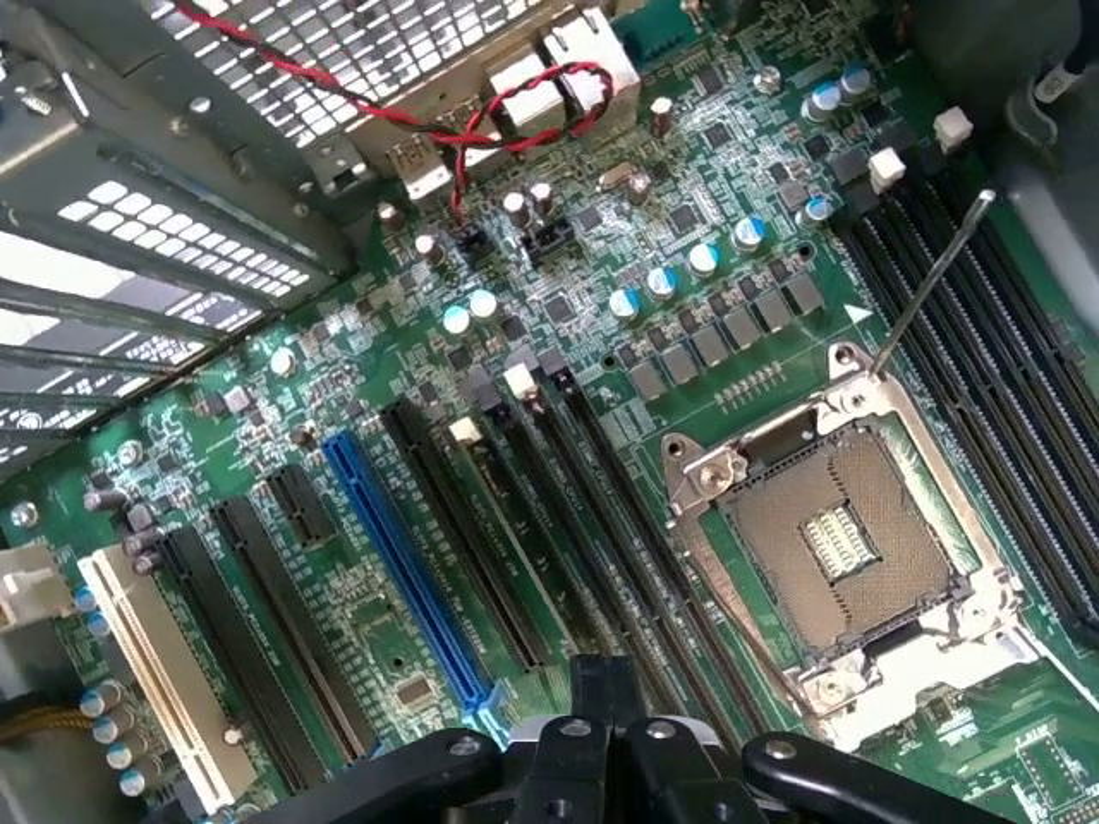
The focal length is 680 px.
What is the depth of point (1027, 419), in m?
0.195
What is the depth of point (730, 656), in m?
0.202
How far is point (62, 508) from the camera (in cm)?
21.9
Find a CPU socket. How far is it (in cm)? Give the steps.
Location: (842, 541)
Endpoints: (767, 419), (925, 696)
Size in pixels = √((925 - 767)² + (696 - 419)²) = 319 px
Physical size ≈ 8.9 cm
Depth = focal length · physical size / size in pixels = 680 · 8.9 / 319 = 19.0 cm
